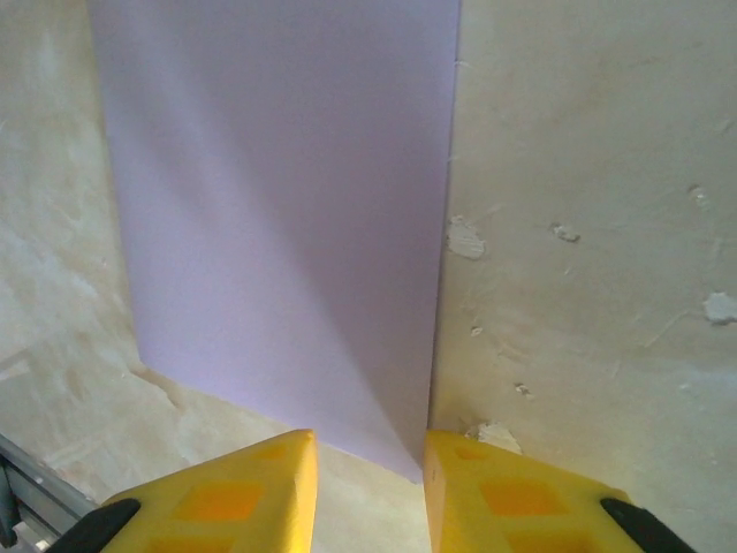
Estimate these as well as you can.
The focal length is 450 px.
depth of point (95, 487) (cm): 20.3
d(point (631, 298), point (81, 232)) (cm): 15.5
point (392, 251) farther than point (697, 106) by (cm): 2.9
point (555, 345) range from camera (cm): 7.4
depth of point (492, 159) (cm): 7.1
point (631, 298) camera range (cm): 6.6
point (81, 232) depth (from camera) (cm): 14.5
